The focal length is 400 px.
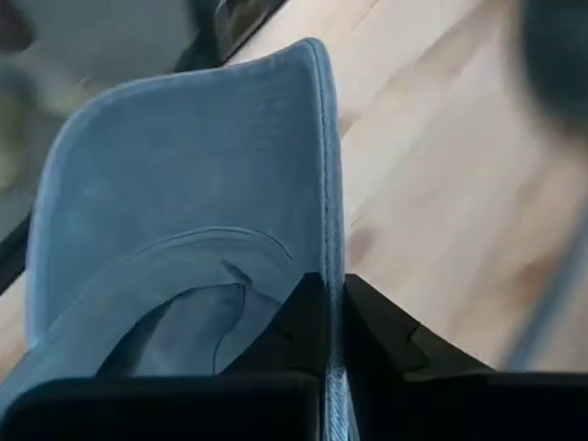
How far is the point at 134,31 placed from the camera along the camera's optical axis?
273 mm

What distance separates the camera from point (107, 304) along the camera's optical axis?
0.154m

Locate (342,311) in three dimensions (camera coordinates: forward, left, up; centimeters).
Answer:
(8.9, -1.1, -2.1)

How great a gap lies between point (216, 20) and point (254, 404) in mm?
245

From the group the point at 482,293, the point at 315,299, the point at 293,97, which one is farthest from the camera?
the point at 482,293

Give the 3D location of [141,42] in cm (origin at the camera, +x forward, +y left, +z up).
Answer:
(27.2, 10.5, 12.3)

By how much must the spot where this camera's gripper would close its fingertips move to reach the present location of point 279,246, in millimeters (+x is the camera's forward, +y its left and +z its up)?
(37, 17, 9)

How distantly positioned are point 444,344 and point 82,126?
0.145m

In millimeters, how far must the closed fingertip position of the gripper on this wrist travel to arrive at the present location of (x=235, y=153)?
70

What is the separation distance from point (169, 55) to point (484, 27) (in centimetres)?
24.6

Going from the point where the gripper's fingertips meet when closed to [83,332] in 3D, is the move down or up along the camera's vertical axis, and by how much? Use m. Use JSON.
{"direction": "down", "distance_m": 0.024}

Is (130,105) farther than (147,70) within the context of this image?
No

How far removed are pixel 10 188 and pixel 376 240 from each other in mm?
231

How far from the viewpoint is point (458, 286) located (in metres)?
0.257

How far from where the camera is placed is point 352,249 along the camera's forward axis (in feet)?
0.840

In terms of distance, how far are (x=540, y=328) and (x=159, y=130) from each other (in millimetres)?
260

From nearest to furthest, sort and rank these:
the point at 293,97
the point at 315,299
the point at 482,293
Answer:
the point at 315,299 → the point at 293,97 → the point at 482,293

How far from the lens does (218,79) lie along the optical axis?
0.145 metres

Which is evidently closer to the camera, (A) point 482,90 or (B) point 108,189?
(B) point 108,189

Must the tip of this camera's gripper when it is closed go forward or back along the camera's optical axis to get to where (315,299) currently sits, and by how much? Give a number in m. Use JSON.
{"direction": "back", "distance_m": 0.023}

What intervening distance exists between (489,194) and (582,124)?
10.2 centimetres

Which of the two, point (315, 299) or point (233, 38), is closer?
point (315, 299)

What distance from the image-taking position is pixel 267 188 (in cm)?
14.7

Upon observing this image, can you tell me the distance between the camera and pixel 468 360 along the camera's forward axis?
6.1 centimetres

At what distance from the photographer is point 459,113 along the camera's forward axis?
0.954 ft

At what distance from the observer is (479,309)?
25.5 cm

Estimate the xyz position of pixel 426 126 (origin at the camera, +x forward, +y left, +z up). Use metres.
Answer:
(0.285, -0.096, 0.068)
